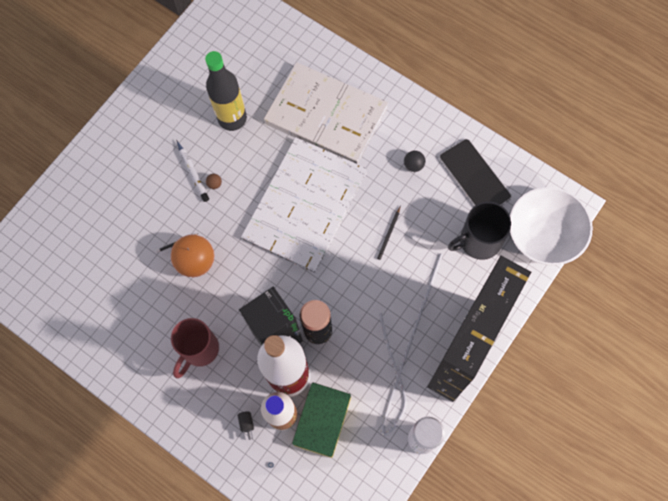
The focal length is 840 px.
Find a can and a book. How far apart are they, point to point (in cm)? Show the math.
Can: pixel (316, 321), depth: about 142.2 cm
Book: pixel (304, 204), depth: about 161.2 cm
Gap in the image plane: about 21.1 cm
Depth gap = 161.2 - 142.2 = 19.0 cm
Distance = sqrt(gap in the image plane^2 + depth gap^2) = sqrt(21.1^2 + 19.0^2) = 28.4 cm
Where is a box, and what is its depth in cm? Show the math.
Location: (270, 317)
Edge pixels: (254, 336), (291, 311)
Size in the image = sqrt((291 - 254)^2 + (336 - 311)^2) = 45 px
Actual size: about 7.2 cm
Depth = focal length * actual size / size in the image = 840 * 7.2 / 45 = 134.4 cm
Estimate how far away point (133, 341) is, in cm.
155.7
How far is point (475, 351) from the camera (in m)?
1.243
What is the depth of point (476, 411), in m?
2.361
